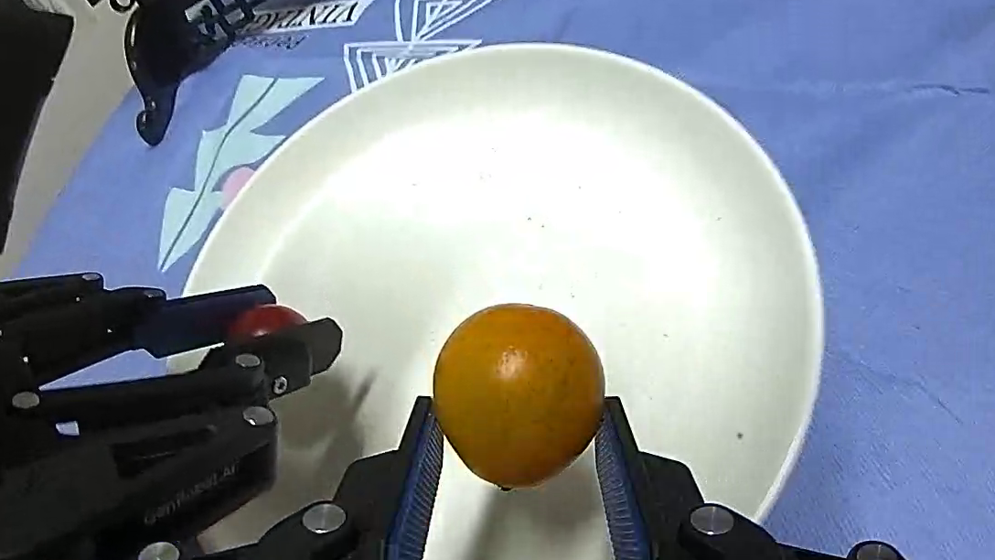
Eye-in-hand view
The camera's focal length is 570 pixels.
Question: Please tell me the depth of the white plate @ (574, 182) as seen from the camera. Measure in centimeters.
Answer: About 23.4 centimeters from the camera.

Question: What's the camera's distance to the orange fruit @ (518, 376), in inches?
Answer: Looks like 4.0 inches.

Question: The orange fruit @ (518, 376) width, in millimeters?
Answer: Around 34 millimeters across.

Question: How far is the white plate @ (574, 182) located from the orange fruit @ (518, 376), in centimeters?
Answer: Straight line: 14.4 centimeters.

